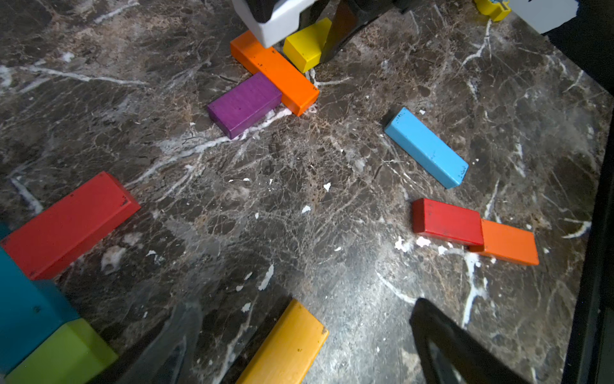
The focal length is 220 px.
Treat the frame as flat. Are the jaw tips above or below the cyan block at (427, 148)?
Below
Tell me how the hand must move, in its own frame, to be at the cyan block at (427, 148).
Right 0.124m, up 0.024m and forward 0.143m
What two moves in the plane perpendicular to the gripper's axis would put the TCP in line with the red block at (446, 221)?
Right 0.129m and down 0.024m
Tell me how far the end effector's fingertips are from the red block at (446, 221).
0.162m
